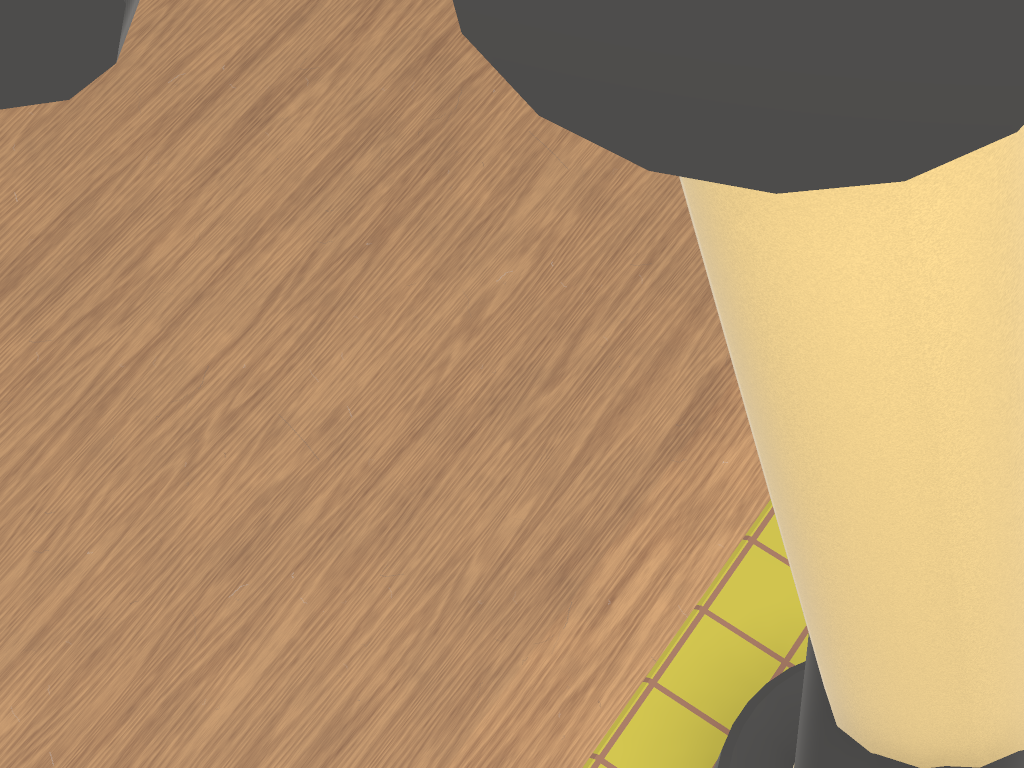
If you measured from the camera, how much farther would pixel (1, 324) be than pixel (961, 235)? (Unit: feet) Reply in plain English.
That's about 4.2 ft.
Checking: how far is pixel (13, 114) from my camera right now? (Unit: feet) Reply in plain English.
Roughly 5.8 ft.
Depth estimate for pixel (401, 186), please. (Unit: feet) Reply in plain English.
5.7 ft or so.
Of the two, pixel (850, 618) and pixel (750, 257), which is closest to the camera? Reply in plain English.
The closer one is pixel (750, 257).
